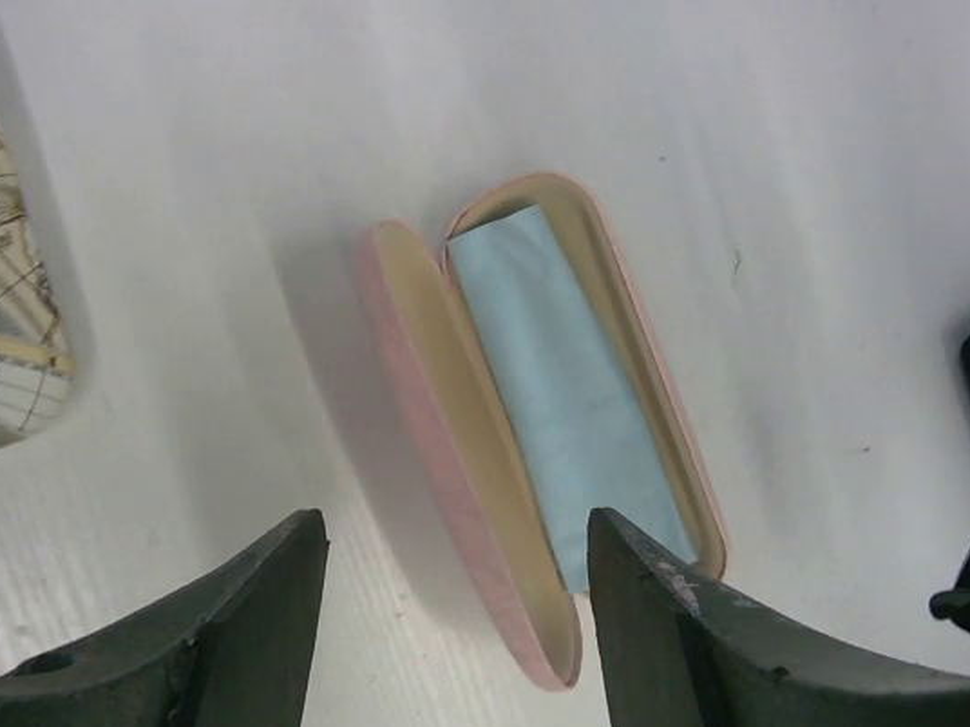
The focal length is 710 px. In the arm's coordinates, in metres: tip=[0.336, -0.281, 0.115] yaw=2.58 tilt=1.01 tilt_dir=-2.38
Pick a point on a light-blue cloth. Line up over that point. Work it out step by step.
Light-blue cloth: pixel (567, 393)
Going straight down, the gripper lands at: (347, 513)
Offset right in the image ≈ 0.071 m
Offset up in the image ≈ 0.041 m
Image right, in the arm's axes = (cos(yaw), sin(yaw)) = (cos(2.58), sin(2.58)) = (-0.846, 0.533)
Image up, in the arm's axes = (-sin(yaw), cos(yaw)) = (-0.533, -0.846)
Move = offset right · image right + offset up · image up = 0.071 · (-0.846, 0.533) + 0.041 · (-0.533, -0.846) = (-0.082, 0.003) m
Target = tip + move = (0.336, -0.281) + (-0.082, 0.003) = (0.254, -0.278) m
Distance to move = √((-0.082)² + 0.003²) = 0.082 m
Lined up already (within 0.02 m)? 0.082 ≥ 0.02, so no
